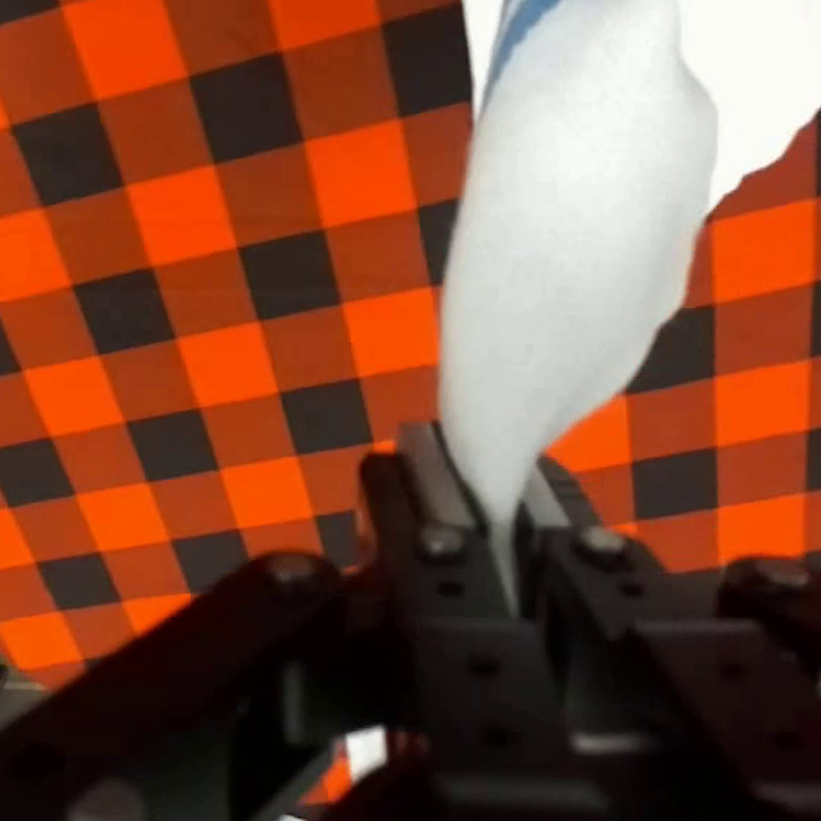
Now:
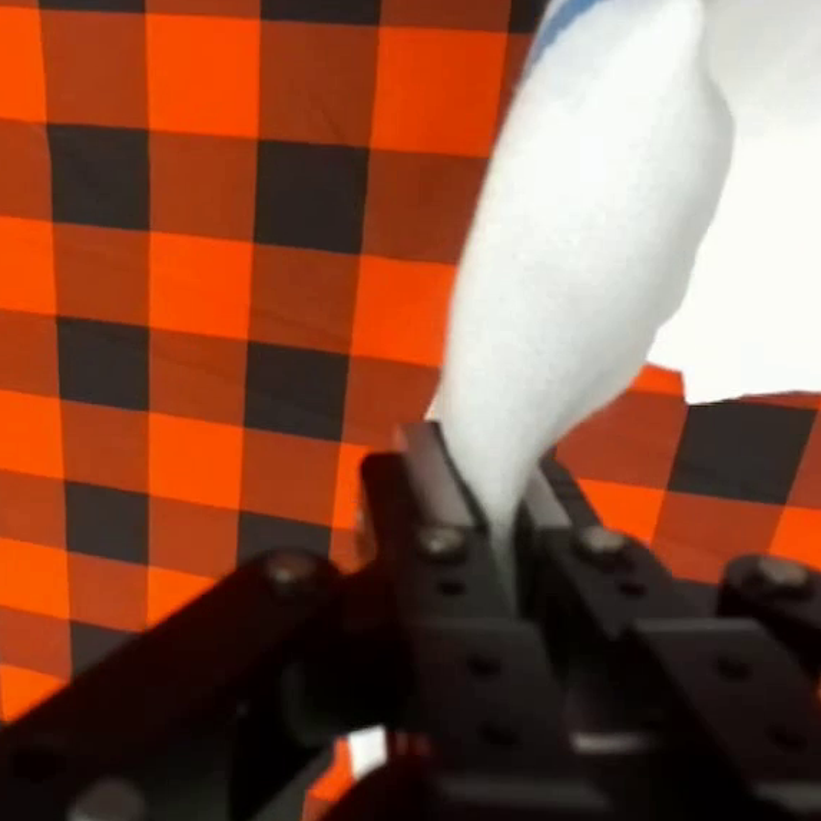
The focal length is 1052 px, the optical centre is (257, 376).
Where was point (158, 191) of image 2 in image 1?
[120, 149]
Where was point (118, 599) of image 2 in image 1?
[203, 508]
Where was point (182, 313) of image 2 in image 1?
[175, 245]
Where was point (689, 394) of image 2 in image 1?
hidden
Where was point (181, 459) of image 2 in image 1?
[215, 368]
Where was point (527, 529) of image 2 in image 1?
on the gripper
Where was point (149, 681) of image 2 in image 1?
on the gripper
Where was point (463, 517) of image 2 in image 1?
on the gripper
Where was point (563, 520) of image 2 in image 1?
on the gripper
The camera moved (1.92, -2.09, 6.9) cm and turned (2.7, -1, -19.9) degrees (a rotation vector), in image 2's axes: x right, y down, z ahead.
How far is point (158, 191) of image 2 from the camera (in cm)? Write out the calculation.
Match in image 1: (120, 149)
Lens distortion: small
With the camera's turn undone = (120, 149) rotated by (-2.7, 1, 19.9) degrees = (215, 170)
Disparity in x = 215 - 158 = 57 px
Pixels from centre = 215 - 257 = -42 px
Depth = (focal length * move right - pixels from centre * move ahead) / disparity = (1052 * 1.92 - (-42) * 6.9) / 57 = (2019.84 - (-289.8)) / 57 = 2309.64 / 57 = 40.5 cm
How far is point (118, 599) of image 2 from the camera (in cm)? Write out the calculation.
Match in image 1: (203, 508)
Lens distortion: small
With the camera's turn undone = (203, 508) rotated by (-2.7, 1, 19.9) degrees = (170, 534)
Disparity in y = 534 - 599 = -65 px
Pixels from centre = 534 - 376 = 158 px
Depth = (focal length * move down - pixels from centre * move ahead) / disparity = (1052 * (-2.09) - 158 * 6.9) / (-65) = (-2198.68 - 1090.2) / (-65) = -3288.88 / (-65) = 50.6 cm
